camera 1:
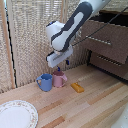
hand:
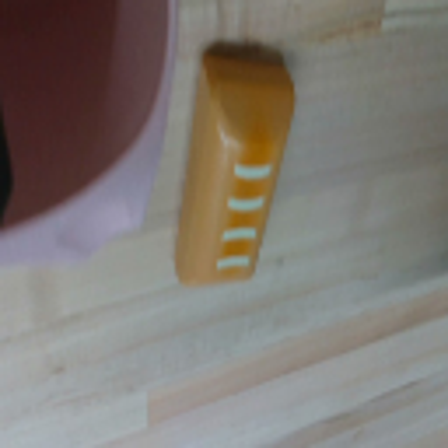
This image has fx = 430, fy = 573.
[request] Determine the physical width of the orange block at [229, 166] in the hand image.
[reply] Approx. 43 millimeters
